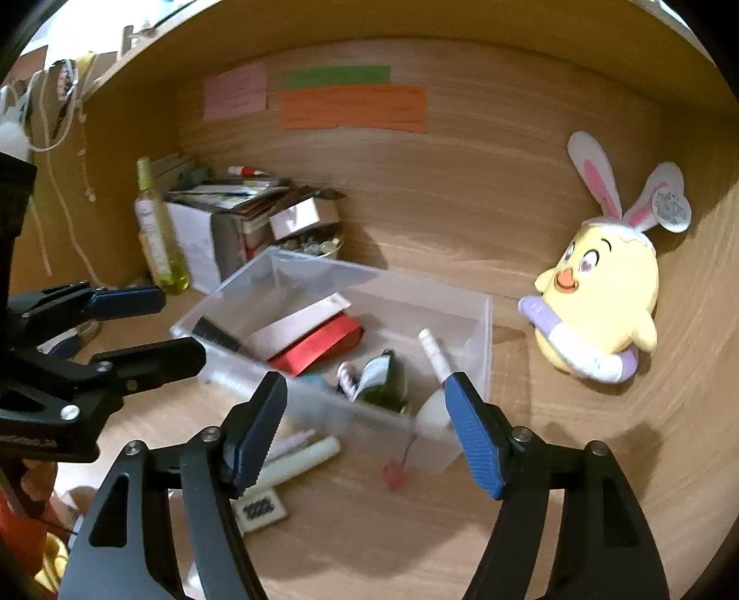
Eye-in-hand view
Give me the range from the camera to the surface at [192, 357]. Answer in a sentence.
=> The range from the camera to the surface at [192, 357] is 10.7 centimetres.
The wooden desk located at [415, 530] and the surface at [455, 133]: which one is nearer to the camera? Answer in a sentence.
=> Between the wooden desk located at [415, 530] and the surface at [455, 133], the one more in the foreground is the wooden desk located at [415, 530].
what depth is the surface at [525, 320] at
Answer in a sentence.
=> The distance between the lens and the surface at [525, 320] is 34.9 centimetres.
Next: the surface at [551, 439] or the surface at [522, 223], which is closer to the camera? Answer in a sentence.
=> In the depth comparison of the surface at [551, 439] and the surface at [522, 223], the closer one is the surface at [551, 439].
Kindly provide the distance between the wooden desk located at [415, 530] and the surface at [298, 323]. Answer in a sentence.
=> Between the wooden desk located at [415, 530] and the surface at [298, 323], the distance is 22.4 centimetres.
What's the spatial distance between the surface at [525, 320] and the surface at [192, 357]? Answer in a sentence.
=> The segment joining the surface at [525, 320] and the surface at [192, 357] has a length of 38.3 centimetres.
